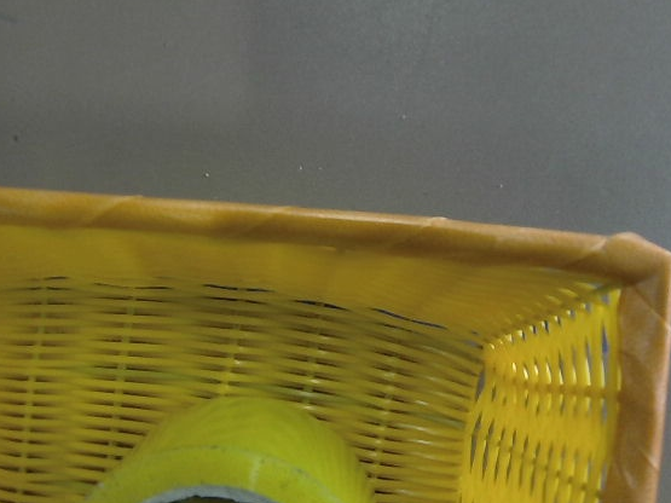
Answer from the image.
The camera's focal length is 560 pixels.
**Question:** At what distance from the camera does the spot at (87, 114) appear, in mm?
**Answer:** 231 mm.

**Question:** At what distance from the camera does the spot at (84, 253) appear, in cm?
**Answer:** 18.6 cm.

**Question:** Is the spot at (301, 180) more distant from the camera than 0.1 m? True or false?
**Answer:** True.

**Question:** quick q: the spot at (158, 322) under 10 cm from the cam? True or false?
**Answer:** False.

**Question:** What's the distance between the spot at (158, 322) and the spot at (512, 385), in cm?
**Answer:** 13.4 cm.

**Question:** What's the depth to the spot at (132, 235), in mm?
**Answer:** 166 mm.

